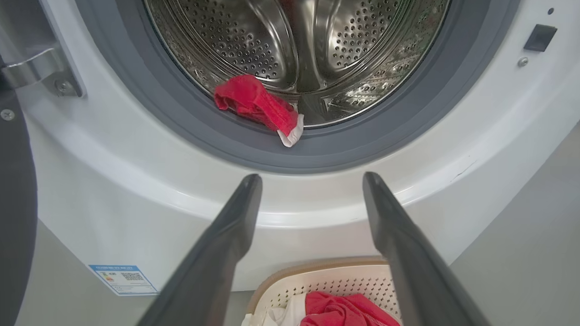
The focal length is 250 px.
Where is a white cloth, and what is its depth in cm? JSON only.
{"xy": [286, 318], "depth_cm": 37.2}
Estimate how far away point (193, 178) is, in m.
0.30
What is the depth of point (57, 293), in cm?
41.2
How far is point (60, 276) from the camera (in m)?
0.43
